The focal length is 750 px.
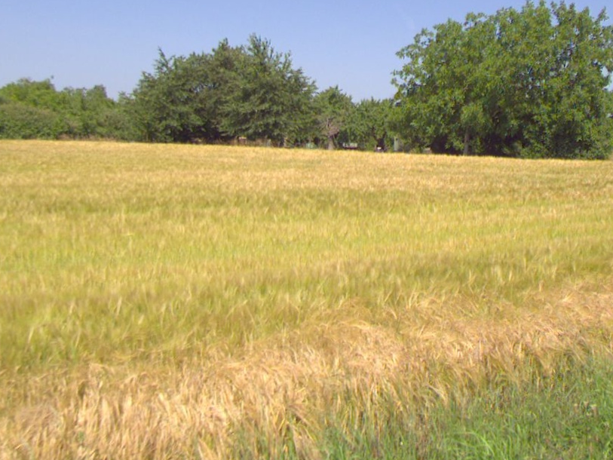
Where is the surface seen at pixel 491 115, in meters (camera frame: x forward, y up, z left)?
(47.08, 7.00, -11.88)

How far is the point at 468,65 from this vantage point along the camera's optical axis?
47919mm

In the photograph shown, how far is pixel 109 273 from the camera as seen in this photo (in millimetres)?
9768

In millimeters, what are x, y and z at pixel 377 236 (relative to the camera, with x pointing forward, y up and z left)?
(14446, -113, -1369)

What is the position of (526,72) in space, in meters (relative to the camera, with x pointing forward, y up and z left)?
(45.11, 9.31, -13.58)

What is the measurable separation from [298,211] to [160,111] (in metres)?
47.9

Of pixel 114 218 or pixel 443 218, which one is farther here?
pixel 443 218

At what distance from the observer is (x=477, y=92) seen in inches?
1946

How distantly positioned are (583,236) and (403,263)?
6191 millimetres

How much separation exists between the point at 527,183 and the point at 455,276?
2181 centimetres

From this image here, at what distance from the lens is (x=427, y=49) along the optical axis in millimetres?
50139

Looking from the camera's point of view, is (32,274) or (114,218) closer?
(32,274)

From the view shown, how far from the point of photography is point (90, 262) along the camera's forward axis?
35.3 feet

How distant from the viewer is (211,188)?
22767mm

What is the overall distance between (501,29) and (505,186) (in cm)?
2822

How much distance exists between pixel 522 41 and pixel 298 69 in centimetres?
1731

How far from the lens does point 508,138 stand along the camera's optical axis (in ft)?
187

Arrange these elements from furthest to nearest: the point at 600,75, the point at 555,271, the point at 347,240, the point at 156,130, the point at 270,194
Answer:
the point at 156,130, the point at 600,75, the point at 270,194, the point at 347,240, the point at 555,271

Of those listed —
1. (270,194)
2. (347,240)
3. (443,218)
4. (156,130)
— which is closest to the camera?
(347,240)

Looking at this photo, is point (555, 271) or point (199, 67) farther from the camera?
point (199, 67)

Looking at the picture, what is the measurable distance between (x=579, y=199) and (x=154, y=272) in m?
17.1

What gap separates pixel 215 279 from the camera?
8698 mm

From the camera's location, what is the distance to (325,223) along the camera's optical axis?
51.2ft
